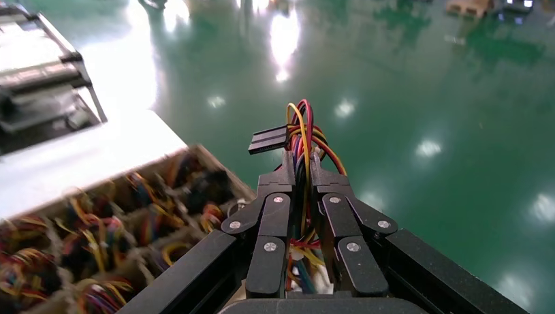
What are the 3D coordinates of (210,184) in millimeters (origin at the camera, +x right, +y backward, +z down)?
(-119, -533, 49)

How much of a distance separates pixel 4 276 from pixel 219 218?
27.4cm

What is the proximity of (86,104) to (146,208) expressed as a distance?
4.790 feet

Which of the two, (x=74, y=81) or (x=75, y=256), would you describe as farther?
(x=74, y=81)

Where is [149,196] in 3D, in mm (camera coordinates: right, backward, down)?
(-221, -515, 69)

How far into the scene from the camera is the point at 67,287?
0.403 meters

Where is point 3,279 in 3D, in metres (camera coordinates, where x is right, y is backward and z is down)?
(-0.341, -0.370, 0.153)

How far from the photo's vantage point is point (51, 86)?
1.200 metres

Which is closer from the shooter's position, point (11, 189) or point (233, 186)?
point (233, 186)

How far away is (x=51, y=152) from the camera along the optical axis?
3.214 feet

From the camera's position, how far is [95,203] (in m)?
0.508

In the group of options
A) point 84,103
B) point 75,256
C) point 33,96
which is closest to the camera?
point 75,256

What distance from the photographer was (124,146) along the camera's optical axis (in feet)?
3.311

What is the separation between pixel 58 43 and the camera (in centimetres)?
132.5

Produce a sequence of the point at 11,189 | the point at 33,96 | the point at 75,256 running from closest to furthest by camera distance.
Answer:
the point at 75,256, the point at 11,189, the point at 33,96

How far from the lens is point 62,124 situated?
1.560 metres

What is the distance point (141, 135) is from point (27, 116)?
3.304 ft

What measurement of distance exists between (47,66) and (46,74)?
0.150 feet

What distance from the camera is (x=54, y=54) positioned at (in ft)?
4.169

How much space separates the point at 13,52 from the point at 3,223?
1.257m

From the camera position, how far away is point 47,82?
1184 millimetres

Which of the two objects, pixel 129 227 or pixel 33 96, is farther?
pixel 33 96

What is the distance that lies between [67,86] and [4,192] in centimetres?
56.4
